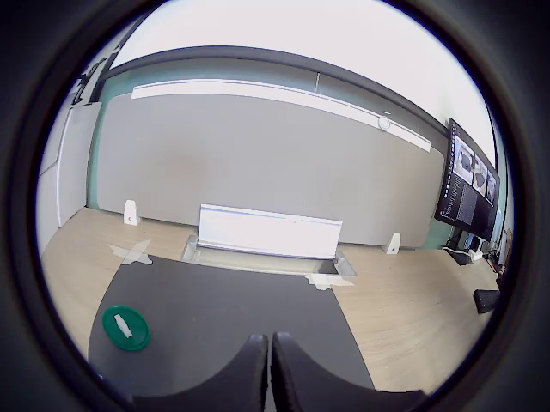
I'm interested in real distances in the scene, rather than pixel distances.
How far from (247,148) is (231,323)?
0.332 meters

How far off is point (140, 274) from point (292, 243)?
0.337 meters

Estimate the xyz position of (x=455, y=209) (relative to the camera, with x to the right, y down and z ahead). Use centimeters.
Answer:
(57.0, -1.2, 53.8)

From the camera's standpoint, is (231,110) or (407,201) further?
(407,201)

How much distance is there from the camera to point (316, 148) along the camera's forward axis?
48.5 centimetres

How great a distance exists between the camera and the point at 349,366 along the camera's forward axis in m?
0.233

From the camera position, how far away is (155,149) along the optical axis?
0.448 metres

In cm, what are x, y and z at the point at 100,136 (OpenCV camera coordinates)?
(-46.7, -20.2, 40.2)

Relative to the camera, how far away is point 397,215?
1.844 ft

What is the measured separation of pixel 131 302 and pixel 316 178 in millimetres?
441

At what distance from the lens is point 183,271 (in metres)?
0.382

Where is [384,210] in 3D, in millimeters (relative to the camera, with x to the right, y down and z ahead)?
(265, -5, 552)

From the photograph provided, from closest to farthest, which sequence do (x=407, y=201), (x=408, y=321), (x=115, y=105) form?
(x=408, y=321)
(x=115, y=105)
(x=407, y=201)

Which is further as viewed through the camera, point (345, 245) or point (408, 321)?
point (345, 245)

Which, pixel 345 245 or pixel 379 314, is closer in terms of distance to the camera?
pixel 379 314

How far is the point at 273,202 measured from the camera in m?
0.519

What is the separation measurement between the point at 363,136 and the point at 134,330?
22.40 inches

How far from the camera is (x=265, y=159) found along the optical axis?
48.4cm

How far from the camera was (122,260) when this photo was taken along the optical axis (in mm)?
350

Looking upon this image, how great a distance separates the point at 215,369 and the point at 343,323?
211mm

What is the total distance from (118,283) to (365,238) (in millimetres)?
567

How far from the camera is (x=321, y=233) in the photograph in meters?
0.538

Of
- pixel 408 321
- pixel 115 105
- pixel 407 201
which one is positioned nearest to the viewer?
pixel 408 321
